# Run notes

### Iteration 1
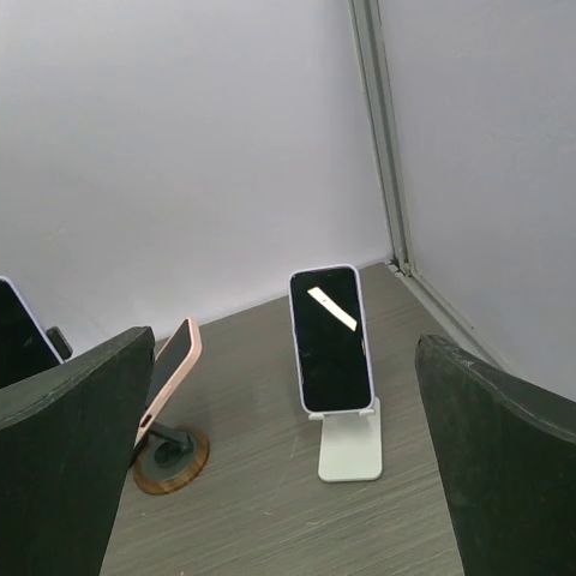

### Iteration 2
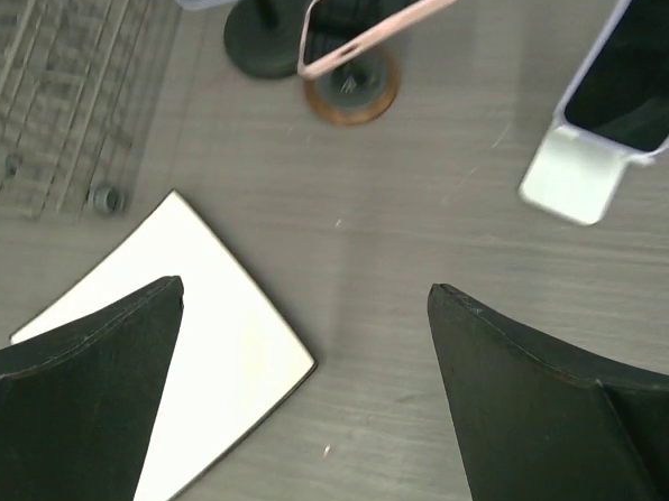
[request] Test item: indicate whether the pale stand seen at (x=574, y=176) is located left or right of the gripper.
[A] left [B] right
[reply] B

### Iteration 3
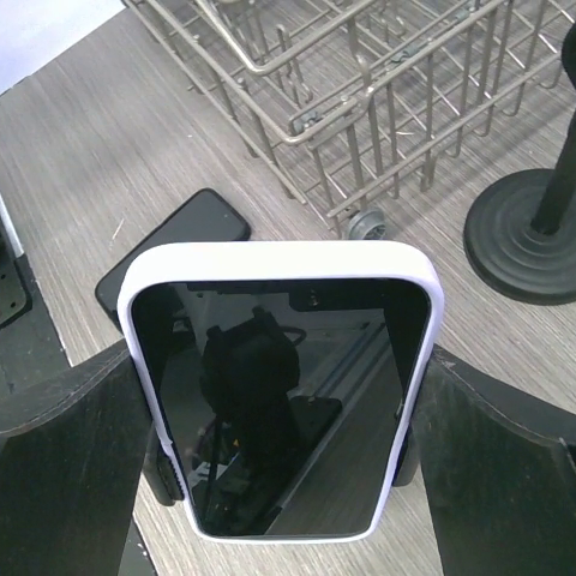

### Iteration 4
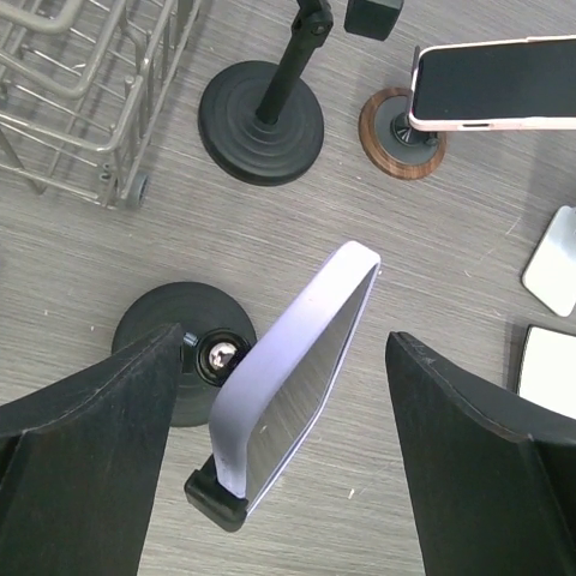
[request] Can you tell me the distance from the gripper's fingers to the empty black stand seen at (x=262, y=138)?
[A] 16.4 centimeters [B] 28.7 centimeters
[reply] B
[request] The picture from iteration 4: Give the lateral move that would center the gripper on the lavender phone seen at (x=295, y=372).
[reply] 0.4 centimeters right

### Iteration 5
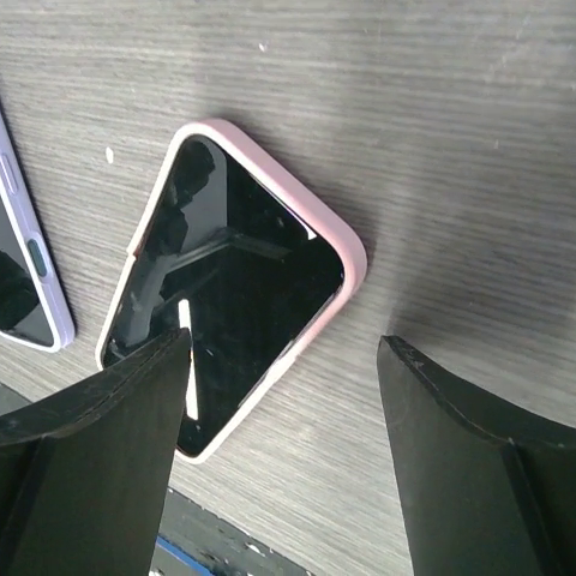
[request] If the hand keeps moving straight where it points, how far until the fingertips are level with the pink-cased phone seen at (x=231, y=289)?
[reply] 2.3 centimeters

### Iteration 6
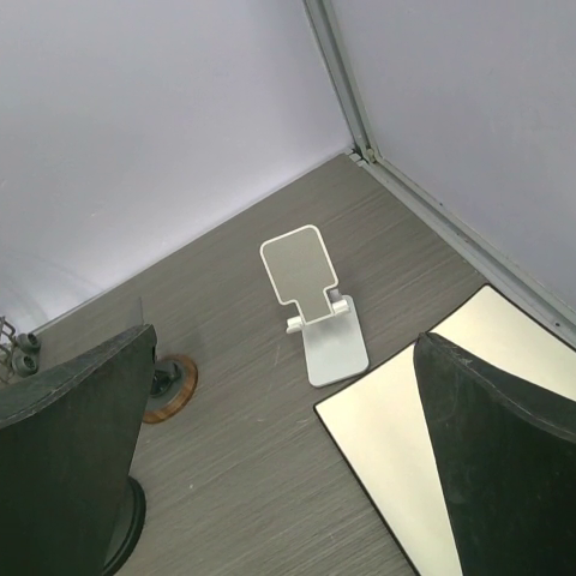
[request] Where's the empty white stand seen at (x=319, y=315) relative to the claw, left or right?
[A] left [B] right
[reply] B
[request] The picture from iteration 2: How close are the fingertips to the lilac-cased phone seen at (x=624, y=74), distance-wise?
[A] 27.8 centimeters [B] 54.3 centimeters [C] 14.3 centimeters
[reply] A
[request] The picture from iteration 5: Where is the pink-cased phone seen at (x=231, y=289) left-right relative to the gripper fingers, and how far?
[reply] 1.8 centimeters left
